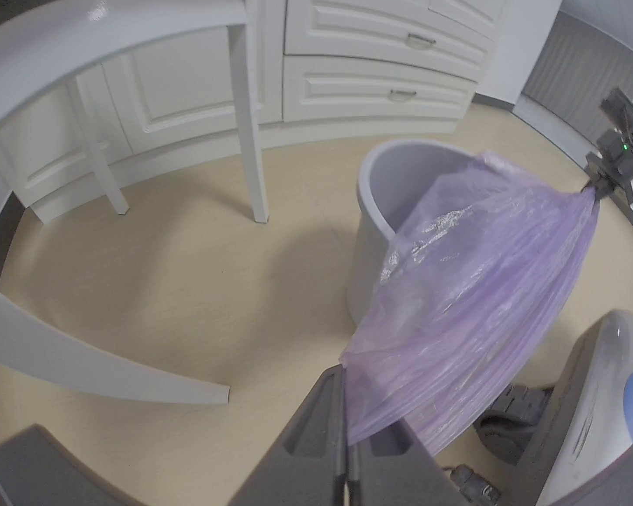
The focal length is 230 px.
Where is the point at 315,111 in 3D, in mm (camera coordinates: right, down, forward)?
(-11, -402, 584)

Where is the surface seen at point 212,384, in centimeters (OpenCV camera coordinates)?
(-12.8, 15.5, 23.7)

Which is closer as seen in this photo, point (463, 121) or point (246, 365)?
point (246, 365)

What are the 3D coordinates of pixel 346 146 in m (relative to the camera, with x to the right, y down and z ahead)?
(0.090, -0.337, 0.672)

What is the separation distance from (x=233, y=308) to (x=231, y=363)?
3.49 inches

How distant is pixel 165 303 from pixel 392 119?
0.837m

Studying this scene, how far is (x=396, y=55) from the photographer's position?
19.30 inches

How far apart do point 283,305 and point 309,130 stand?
0.532 m

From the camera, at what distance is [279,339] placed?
1.101ft

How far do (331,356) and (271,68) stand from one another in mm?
622

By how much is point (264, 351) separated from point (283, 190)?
364 millimetres

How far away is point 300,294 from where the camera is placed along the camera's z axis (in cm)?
38.1

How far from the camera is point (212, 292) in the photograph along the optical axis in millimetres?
375

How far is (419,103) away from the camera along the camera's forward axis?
660 mm

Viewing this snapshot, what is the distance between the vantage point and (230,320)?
1.143 feet

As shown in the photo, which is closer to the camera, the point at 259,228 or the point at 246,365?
the point at 246,365

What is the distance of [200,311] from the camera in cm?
35.4

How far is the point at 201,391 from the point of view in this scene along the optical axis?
0.206 metres

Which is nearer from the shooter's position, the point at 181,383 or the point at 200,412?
the point at 181,383

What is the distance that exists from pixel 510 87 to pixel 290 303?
257.6 cm

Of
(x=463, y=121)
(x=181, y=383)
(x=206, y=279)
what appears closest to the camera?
(x=181, y=383)

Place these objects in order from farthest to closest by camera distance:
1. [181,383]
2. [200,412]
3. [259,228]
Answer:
[259,228]
[200,412]
[181,383]

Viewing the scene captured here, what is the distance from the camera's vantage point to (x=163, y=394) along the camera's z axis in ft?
0.473
